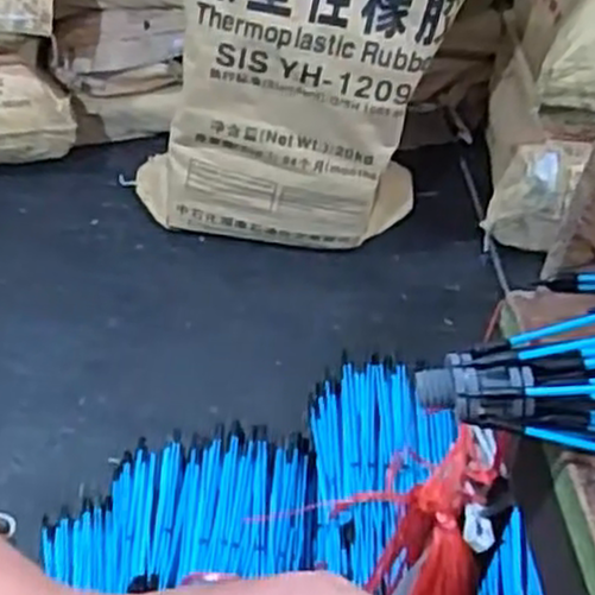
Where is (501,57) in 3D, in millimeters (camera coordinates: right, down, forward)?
(417, -496, 1876)

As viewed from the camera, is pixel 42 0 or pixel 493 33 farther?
pixel 493 33

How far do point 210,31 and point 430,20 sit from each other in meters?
0.322

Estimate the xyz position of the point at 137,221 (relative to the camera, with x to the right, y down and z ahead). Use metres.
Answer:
(-0.308, -0.147, 1.702)

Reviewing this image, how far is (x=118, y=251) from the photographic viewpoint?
5.399ft

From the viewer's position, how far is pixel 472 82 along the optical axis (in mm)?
1921

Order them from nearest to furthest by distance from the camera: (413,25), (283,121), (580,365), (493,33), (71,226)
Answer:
1. (580,365)
2. (413,25)
3. (283,121)
4. (71,226)
5. (493,33)

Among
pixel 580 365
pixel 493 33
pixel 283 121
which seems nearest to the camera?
pixel 580 365

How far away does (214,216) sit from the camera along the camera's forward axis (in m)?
1.589

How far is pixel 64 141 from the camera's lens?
1699 mm

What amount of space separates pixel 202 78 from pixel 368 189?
33.1 centimetres

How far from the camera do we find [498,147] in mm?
1675

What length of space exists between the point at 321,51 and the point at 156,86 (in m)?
0.588

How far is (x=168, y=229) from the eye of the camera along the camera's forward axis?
1.663 meters

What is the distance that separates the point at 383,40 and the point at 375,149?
197 mm

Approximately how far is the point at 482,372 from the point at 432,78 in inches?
66.34

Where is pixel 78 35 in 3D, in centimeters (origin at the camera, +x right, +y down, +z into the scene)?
(-43.0, -51.9, 170.6)

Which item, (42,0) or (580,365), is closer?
(580,365)

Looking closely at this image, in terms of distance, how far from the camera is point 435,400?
12.77 inches

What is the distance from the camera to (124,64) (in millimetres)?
1756

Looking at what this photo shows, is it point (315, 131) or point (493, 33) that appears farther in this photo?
point (493, 33)

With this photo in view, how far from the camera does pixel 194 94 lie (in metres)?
1.418

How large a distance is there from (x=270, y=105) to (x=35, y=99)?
0.502 m
